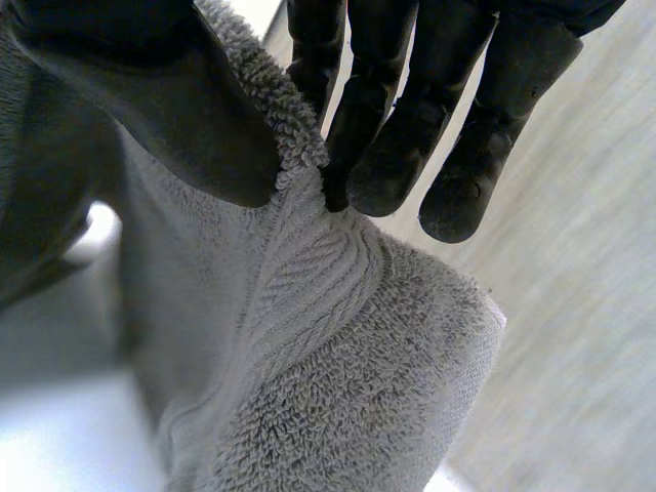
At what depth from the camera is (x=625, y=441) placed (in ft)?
1.381

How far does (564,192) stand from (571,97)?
0.384 feet

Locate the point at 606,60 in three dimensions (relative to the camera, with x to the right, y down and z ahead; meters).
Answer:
(0.331, -0.213, 0.470)

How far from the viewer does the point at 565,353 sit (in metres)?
0.461

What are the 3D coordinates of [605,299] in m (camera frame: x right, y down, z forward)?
(0.312, 0.064, 0.445)

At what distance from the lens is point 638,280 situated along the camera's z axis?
430 mm

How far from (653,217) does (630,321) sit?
114mm

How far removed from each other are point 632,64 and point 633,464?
1.430ft

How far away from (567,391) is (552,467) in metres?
0.089

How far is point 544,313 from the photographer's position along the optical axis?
1.569 feet

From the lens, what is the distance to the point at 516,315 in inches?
19.51

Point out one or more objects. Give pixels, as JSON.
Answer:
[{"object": "towel", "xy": [309, 339]}]

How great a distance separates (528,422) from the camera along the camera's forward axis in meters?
0.474

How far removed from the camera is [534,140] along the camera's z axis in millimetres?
506

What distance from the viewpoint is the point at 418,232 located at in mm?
583
